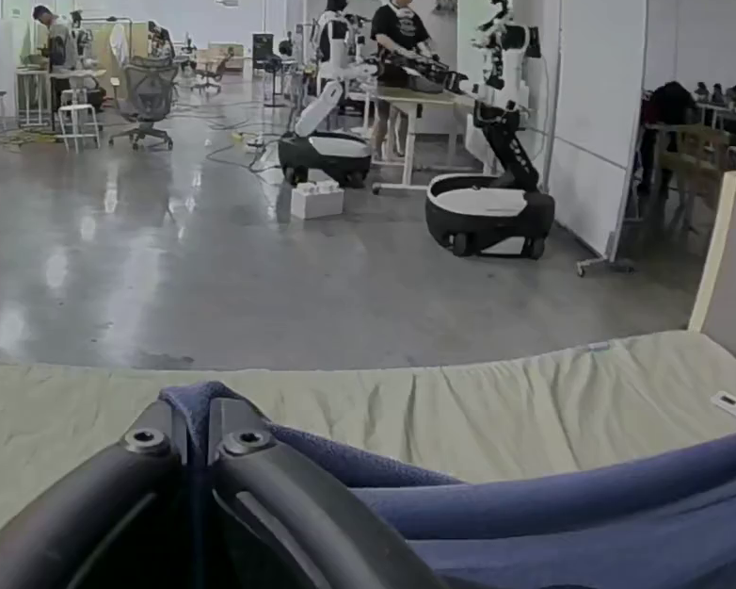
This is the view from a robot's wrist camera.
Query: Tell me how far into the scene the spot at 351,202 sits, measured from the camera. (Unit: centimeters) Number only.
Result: 380
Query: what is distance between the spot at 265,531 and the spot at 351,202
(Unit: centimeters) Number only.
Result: 378
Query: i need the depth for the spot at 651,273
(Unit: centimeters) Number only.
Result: 300
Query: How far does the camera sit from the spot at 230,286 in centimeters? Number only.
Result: 241
